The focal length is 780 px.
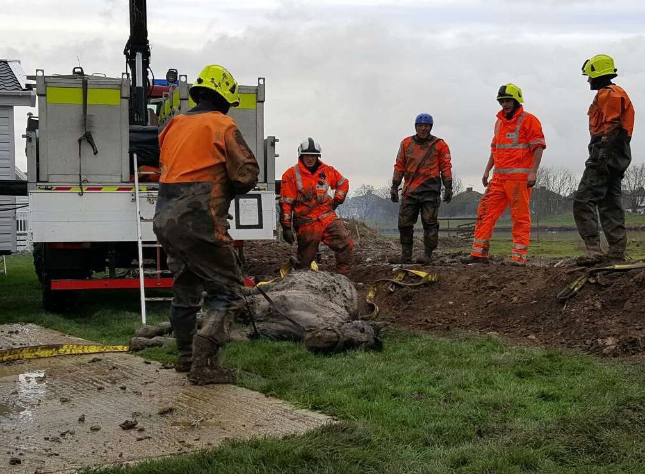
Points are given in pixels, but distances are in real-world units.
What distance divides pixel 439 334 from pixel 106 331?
346 cm

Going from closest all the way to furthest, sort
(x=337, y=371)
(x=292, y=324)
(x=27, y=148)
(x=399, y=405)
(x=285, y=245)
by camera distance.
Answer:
(x=399, y=405) → (x=337, y=371) → (x=292, y=324) → (x=27, y=148) → (x=285, y=245)

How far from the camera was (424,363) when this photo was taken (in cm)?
579

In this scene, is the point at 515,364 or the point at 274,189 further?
the point at 274,189

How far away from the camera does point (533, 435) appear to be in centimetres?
402

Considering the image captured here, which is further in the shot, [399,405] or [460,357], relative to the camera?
[460,357]

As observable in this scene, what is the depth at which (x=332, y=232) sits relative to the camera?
10.5 meters

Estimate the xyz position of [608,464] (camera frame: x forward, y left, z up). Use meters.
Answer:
(3.67, -1.34, -1.07)

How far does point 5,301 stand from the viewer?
11234 mm

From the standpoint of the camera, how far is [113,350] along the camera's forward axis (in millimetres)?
6531

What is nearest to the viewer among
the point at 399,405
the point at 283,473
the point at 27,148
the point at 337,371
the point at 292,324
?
the point at 283,473

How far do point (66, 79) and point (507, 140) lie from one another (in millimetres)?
5416

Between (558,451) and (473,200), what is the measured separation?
43856 millimetres

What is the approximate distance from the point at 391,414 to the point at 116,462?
5.18ft

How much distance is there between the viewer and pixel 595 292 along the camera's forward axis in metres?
7.16

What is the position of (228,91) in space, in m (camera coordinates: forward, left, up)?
(5.66, 0.68, 1.05)

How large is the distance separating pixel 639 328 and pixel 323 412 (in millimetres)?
3088

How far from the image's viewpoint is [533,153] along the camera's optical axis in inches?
383

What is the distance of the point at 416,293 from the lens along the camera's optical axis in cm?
897

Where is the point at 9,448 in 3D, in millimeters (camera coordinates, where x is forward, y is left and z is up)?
(3824, 1530, -1034)

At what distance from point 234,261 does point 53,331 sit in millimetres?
3406

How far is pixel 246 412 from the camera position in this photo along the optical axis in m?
4.45

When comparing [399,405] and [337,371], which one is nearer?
[399,405]
